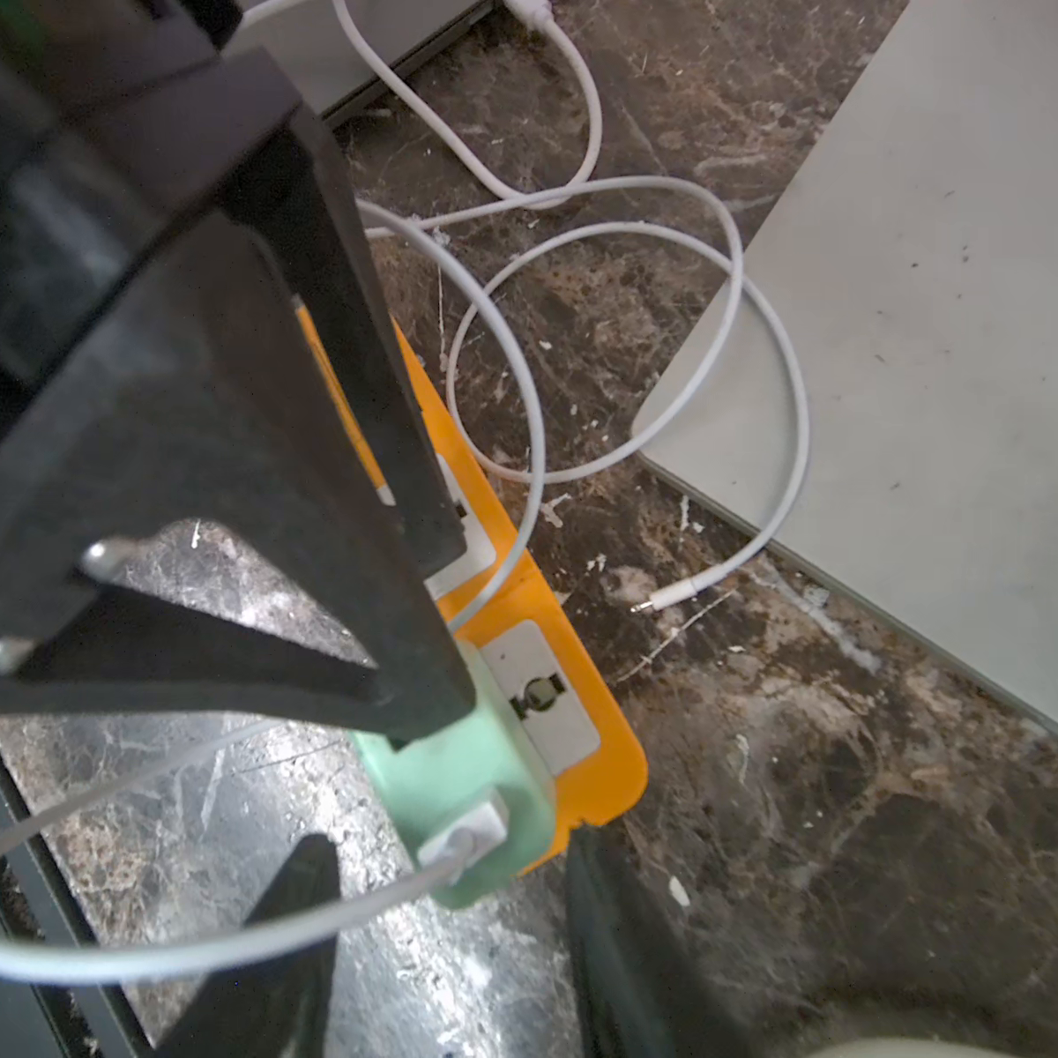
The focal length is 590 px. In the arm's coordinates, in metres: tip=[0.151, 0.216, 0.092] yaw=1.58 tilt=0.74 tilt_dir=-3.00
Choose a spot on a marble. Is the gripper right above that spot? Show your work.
Marble: pixel (796, 733)
Going straight down, the gripper lands at: (454, 862)
Error right in the picture ≈ 0.087 m
Error up in the picture ≈ 0.016 m
Picture right, in the arm's axes = (cos(yaw), sin(yaw)) = (cos(1.58), sin(1.58)) = (-0.009, 1.000)
Picture up, in the arm's axes = (-sin(yaw), cos(yaw)) = (-1.000, -0.009)
Move = error right × picture right + error up × picture up = 0.087 × (-0.009, 1.000) + 0.016 × (-1.000, -0.009) = (-0.017, 0.087) m
New position = tip + move = (0.151, 0.216) + (-0.017, 0.087) = (0.134, 0.303) m
Distance to move = √((-0.017)² + 0.087²) = 0.089 m
Lined up (within 0.02 m)? 0.089 ≥ 0.02, so no
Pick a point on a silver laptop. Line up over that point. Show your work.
Silver laptop: pixel (1026, 320)
Going straight down, the gripper lands at: (454, 862)
Error right in the picture ≈ 0.156 m
Error up in the picture ≈ 0.122 m
Picture right, in the arm's axes = (cos(yaw), sin(yaw)) = (cos(1.58), sin(1.58)) = (-0.009, 1.000)
Picture up, in the arm's axes = (-sin(yaw), cos(yaw)) = (-1.000, -0.009)
Move = error right × picture right + error up × picture up = 0.156 × (-0.009, 1.000) + 0.122 × (-1.000, -0.009) = (-0.123, 0.155) m
New position = tip + move = (0.151, 0.216) + (-0.123, 0.155) = (0.028, 0.371) m
Distance to move = √((-0.123)² + 0.155²) = 0.198 m
Lined up before moving (within 0.02 m)? 0.198 ≥ 0.02, so no
